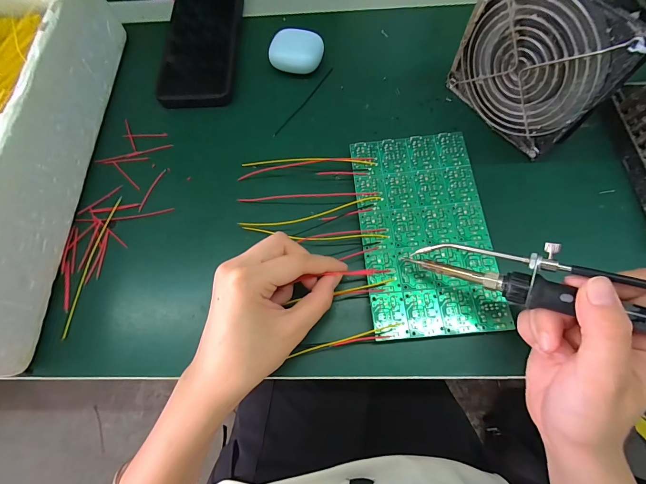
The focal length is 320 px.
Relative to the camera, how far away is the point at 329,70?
0.34 m

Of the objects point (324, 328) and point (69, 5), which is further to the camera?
point (69, 5)

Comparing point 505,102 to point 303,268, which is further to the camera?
point 505,102

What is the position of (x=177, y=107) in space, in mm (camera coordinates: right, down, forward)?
(-152, -140, 329)

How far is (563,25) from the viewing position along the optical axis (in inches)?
8.29

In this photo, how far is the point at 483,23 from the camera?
0.26 m

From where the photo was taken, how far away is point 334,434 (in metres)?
0.35

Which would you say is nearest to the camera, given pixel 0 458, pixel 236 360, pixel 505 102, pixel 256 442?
pixel 236 360

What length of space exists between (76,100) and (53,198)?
98 millimetres

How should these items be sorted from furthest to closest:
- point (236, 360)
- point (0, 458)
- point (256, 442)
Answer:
point (0, 458) → point (256, 442) → point (236, 360)

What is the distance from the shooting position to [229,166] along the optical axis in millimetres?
307

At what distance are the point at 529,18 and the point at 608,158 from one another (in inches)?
6.12

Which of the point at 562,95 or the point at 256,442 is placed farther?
the point at 256,442

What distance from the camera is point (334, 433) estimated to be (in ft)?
1.17

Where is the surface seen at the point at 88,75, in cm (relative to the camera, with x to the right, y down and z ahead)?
(-22.9, -16.3, 30.9)

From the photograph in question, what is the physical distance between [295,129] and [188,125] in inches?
4.36

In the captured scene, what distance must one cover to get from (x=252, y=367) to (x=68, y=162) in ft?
0.83

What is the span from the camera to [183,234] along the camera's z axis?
290 mm

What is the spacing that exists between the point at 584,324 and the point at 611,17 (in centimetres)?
18.6

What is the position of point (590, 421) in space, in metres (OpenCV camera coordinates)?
(0.146, 0.098, 0.172)

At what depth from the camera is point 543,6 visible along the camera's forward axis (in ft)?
0.70

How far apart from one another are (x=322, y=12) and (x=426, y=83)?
6.26 inches

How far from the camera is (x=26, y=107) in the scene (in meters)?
0.25
